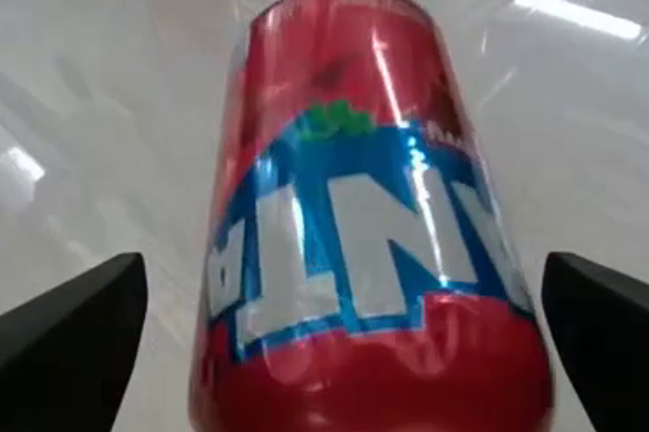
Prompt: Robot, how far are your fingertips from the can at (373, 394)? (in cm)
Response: 4 centimeters.

